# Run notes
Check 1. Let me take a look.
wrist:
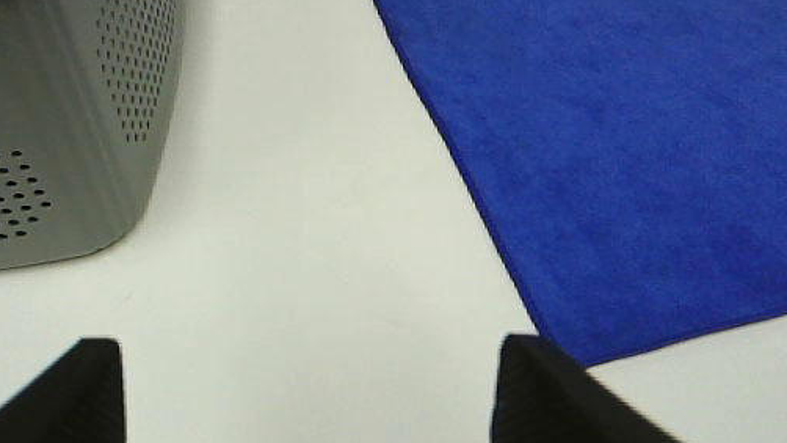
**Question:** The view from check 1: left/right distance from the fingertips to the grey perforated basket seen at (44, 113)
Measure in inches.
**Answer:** 4.7 to the left

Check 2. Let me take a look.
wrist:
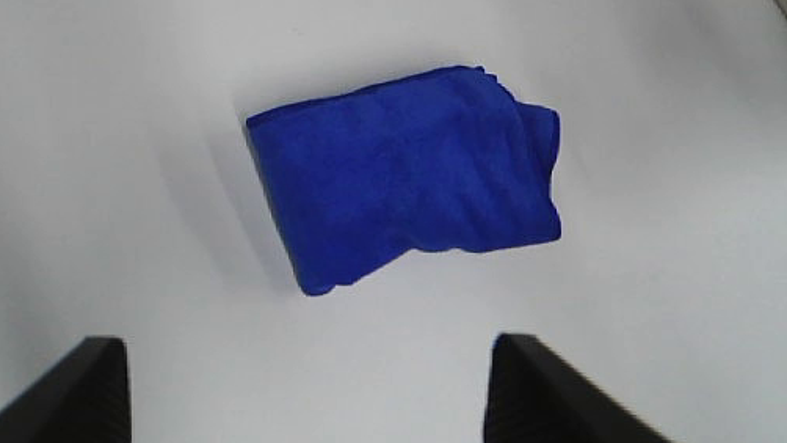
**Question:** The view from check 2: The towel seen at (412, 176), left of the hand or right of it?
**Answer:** right

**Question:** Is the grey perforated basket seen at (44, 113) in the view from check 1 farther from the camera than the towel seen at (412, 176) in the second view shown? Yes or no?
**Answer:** no

